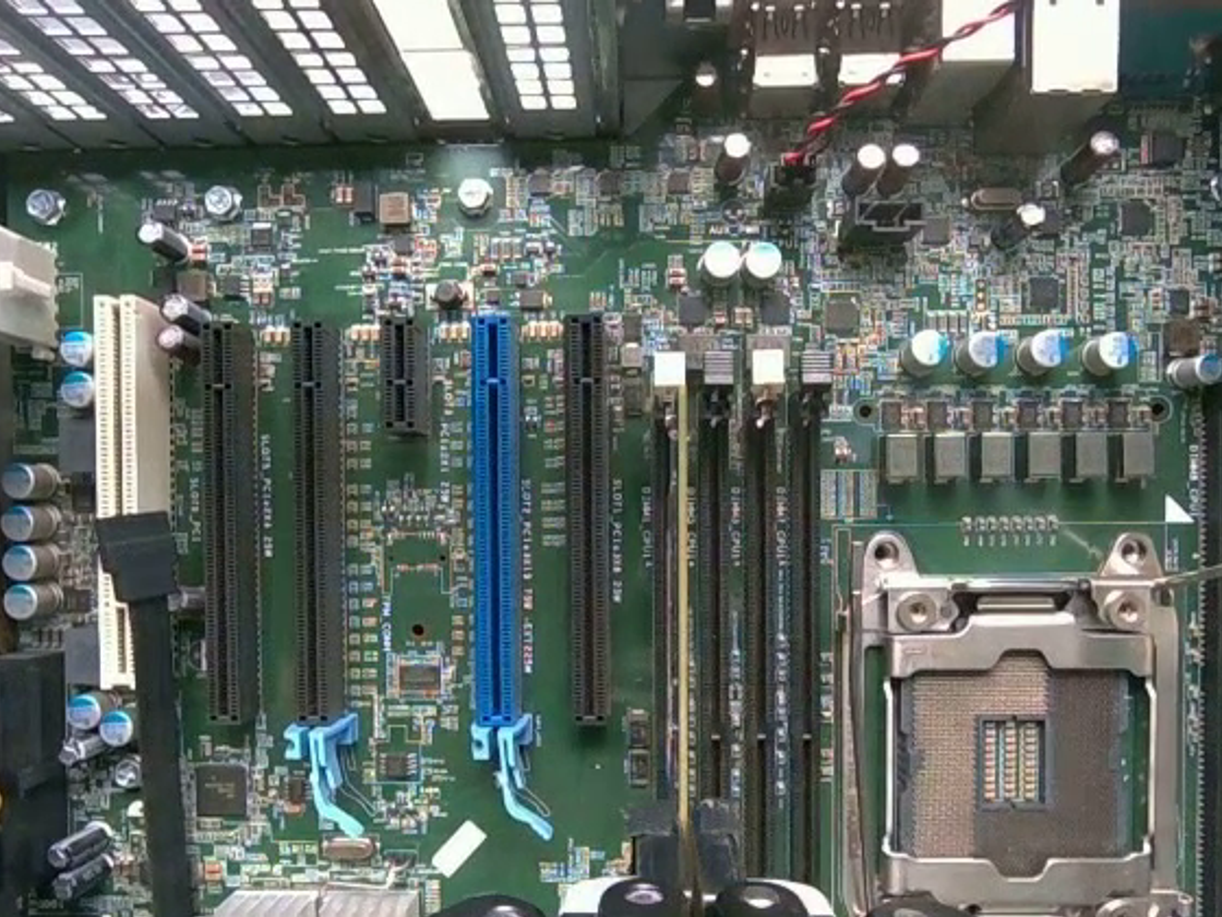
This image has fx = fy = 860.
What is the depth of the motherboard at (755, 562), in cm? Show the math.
True size ≈ 27.3 cm
Endpoints: (9, 596), (1202, 542)
Apparent size = √((1202 − 9)² + (596 − 542)²) = 1194 px
Depth = focal length × true size / apparent size = 860 × 27.3 / 1194 = 19.7 cm
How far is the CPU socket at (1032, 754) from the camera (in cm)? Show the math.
True size ≈ 7.7 cm
Endpoints: (843, 754), (1179, 754)
Apparent size = 1179 − 843 = 336 px
Depth = focal length × true size / apparent size = 860 × 7.7 / 336 = 19.7 cm
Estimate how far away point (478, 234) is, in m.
0.198
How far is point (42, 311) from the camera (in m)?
0.194
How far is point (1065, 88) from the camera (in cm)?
16.6
